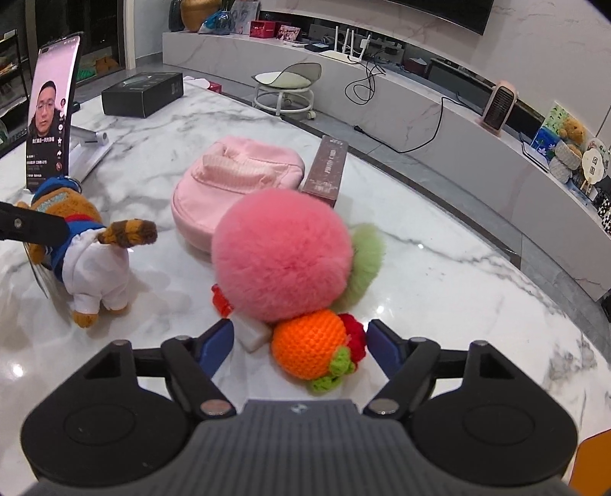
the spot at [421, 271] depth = 23.3 cm
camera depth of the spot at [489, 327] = 20.5 cm
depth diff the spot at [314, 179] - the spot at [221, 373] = 3.5 cm
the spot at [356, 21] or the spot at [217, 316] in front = The spot at [217, 316]
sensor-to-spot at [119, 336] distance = 15.9 cm
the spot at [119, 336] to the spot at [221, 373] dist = 7.5 cm
